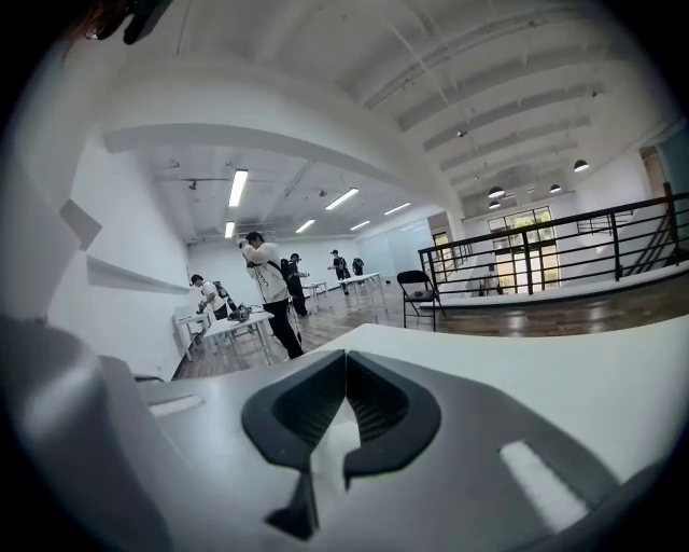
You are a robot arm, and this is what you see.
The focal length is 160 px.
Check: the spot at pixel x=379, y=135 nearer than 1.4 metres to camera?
nope
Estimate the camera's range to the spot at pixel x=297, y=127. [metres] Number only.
1.076
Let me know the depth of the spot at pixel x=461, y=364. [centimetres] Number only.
26.7
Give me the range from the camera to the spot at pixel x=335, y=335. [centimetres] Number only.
244.1
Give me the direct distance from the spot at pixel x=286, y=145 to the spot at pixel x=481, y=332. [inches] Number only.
102.4
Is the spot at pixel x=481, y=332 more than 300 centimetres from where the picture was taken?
nope
